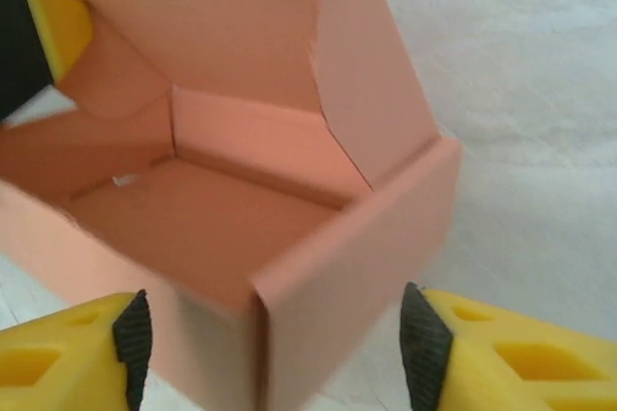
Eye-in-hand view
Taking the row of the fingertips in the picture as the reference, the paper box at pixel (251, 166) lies above it.
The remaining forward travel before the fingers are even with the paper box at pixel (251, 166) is 0.13 metres.
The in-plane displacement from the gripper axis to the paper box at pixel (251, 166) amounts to 0.01 metres to the left and 0.04 metres down.
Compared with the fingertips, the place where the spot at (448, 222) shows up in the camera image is higher.
